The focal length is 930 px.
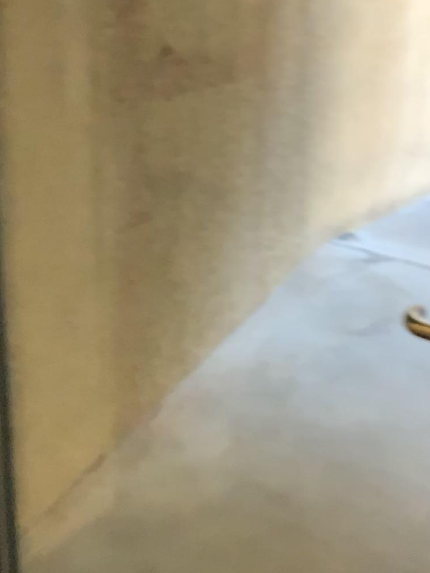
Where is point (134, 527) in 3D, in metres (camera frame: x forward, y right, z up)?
(2.33, -0.20, -0.59)

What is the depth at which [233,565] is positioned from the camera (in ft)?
7.26

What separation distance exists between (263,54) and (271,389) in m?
1.14

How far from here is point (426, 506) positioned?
2412mm

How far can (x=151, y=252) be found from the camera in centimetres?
271

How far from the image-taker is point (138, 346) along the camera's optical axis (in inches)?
105

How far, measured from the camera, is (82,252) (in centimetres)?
212

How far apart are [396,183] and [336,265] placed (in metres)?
0.48

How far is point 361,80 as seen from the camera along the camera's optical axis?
150 inches

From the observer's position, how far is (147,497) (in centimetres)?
243

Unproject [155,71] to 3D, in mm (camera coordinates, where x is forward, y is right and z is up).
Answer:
(2314, -149, 540)

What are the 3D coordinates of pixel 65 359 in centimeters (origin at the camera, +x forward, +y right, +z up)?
(216, -34, -17)

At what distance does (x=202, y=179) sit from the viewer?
9.33ft

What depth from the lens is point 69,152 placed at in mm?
2013
